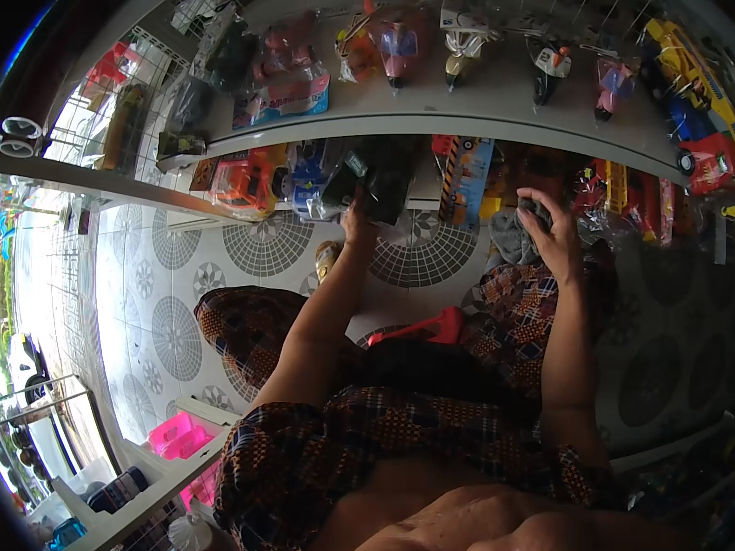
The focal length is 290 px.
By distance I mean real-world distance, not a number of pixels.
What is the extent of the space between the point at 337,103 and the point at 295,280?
0.602m

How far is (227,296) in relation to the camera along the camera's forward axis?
47.0 cm

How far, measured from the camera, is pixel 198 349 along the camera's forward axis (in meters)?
0.973

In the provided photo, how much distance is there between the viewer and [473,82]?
328 millimetres

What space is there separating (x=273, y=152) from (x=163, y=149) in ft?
0.933

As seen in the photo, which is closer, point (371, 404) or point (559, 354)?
point (371, 404)

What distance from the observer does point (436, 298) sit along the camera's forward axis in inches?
31.32

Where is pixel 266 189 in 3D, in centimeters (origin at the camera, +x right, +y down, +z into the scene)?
(-25.2, -21.2, 65.6)

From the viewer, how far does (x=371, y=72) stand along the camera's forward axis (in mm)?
348

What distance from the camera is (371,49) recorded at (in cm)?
32.3

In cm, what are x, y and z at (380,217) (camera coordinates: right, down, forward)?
(2.3, -11.0, 53.3)

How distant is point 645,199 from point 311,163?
2.628 feet

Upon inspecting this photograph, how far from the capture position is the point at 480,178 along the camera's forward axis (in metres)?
0.488

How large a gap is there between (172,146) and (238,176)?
175 millimetres

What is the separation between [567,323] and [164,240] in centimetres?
136.0

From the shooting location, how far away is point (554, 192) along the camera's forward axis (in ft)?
1.861

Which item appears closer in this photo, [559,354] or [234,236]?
[559,354]

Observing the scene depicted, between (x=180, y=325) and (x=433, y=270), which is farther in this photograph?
(x=180, y=325)

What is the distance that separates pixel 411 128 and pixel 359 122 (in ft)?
0.357

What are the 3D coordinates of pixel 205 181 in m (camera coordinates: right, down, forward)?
(-0.375, -0.217, 0.561)

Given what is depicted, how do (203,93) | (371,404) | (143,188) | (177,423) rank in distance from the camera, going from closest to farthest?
(371,404), (203,93), (143,188), (177,423)

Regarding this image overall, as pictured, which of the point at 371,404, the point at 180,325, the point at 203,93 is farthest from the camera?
the point at 180,325

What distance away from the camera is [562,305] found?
0.299 m
